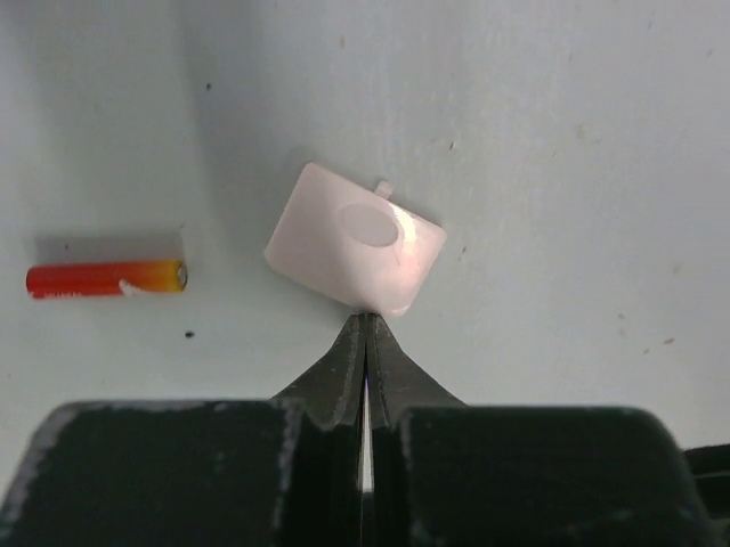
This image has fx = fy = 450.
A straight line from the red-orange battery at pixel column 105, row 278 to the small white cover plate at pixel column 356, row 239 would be 7.5cm long.
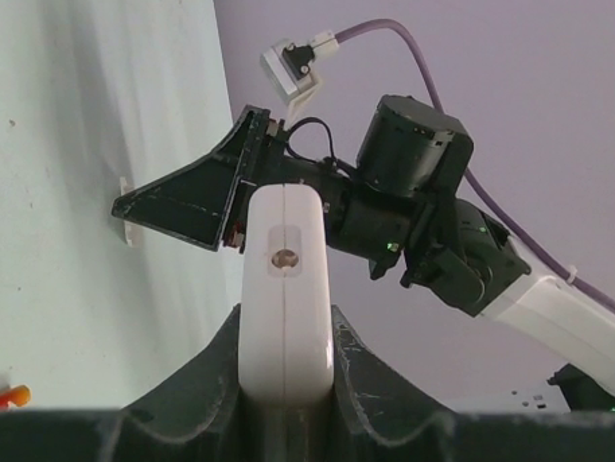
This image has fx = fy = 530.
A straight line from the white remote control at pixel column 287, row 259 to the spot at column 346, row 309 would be 76.8cm long.
